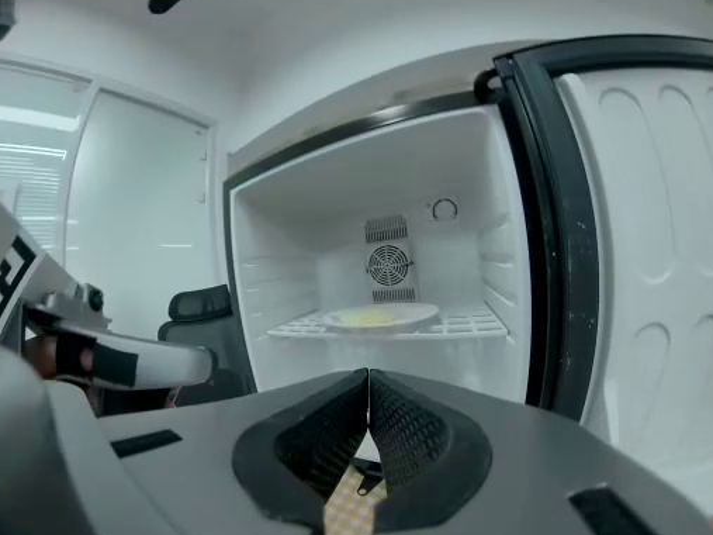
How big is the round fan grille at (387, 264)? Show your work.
Actual size ≈ 7.9 cm
Endpoints: (374, 251), (402, 279)
Size in pixels = √((402 − 374)² + (279 − 251)²) = 40 px
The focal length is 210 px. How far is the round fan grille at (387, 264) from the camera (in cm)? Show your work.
Depth = focal length × actual size / size in pixels = 210 × 7.9 / 40 = 41.5 cm
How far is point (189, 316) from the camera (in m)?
0.815
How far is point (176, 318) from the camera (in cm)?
77.8
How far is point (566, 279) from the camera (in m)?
0.118
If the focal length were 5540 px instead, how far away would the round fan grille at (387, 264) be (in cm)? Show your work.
Depth = focal length × actual size / size in pixels = 5540 × 7.9 / 40 = 1094.2 cm
